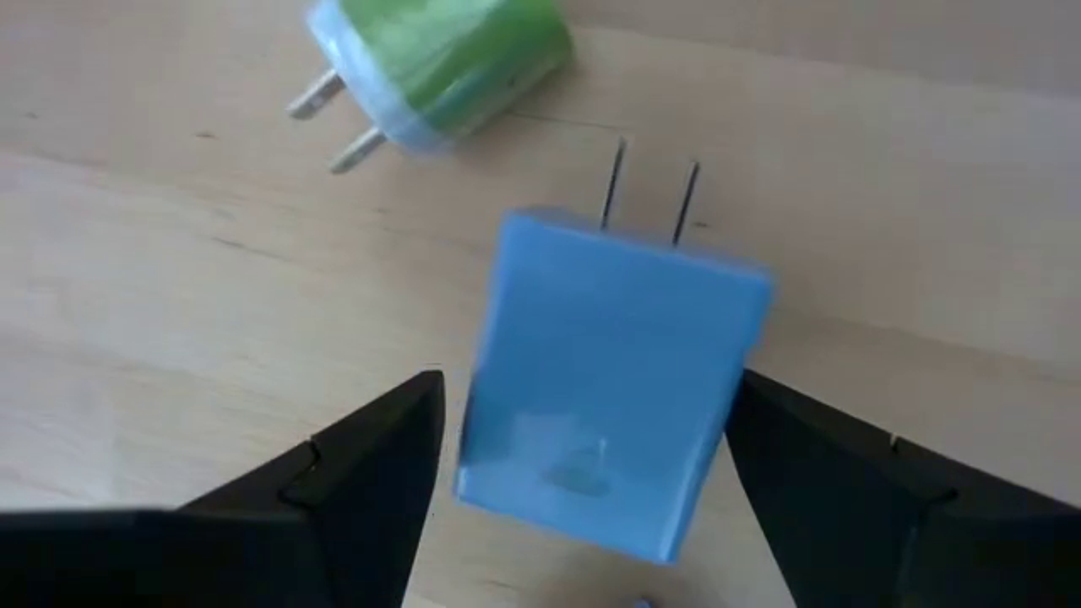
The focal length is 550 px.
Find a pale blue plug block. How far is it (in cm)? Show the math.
Location: (617, 313)
Endpoints: (562, 532), (641, 242)
Size in the image = √((641 − 562)² + (532 − 242)²) = 301 px
Actual size ≈ 5.1 cm
Depth = focal length × actual size / size in the image = 550 × 5.1 / 301 = 9.3 cm
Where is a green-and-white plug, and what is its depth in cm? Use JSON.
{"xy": [448, 61], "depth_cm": 8.6}
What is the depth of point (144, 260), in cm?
13.5
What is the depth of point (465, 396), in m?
0.127
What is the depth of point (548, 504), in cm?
9.4
